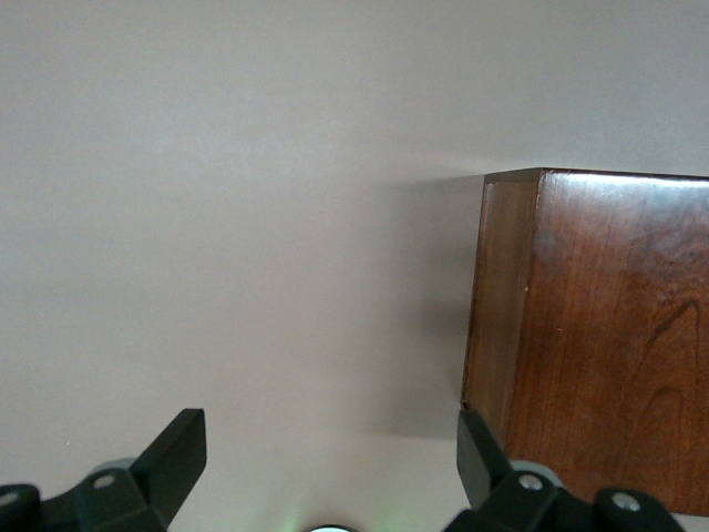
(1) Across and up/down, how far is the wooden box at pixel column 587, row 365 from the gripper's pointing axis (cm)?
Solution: It's 23.6cm right and 5.3cm down.
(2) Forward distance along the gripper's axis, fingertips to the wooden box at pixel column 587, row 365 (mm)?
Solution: About 252mm along the axis.
